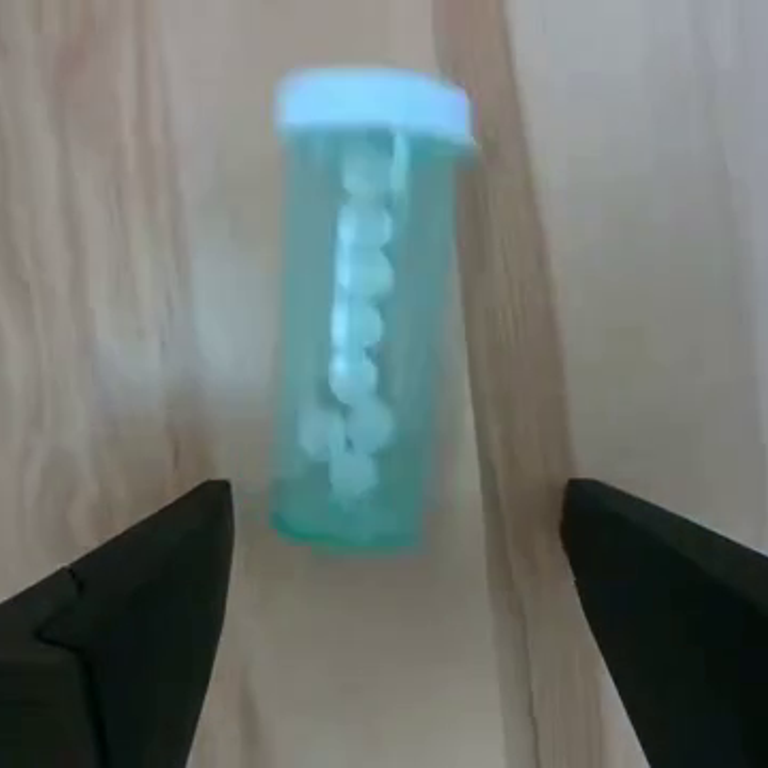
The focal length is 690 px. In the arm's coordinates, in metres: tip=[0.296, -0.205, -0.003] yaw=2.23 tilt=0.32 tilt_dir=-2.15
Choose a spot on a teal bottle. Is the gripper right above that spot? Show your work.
Teal bottle: pixel (363, 321)
Going straight down, the gripper lands at: (399, 510)
Offset right in the image ~ -0.005 m
Offset up in the image ~ 0.029 m
Image right, in the arm's axes = (cos(yaw), sin(yaw)) = (cos(2.23), sin(2.23)) = (-0.612, 0.790)
Image up, in the arm's axes = (-sin(yaw), cos(yaw)) = (-0.790, -0.612)
Move = offset right * image right + offset up * image up = -0.005 * (-0.612, 0.790) + 0.029 * (-0.790, -0.612) = (-0.020, -0.022) m
Target = tip + move = (0.296, -0.205) + (-0.020, -0.022) = (0.276, -0.227) m
Distance to move = sqrt((-0.020)**2 + (-0.022)**2) = 0.030 m
Lined up (within 0.02 m)? 0.030 >= 0.02, so no
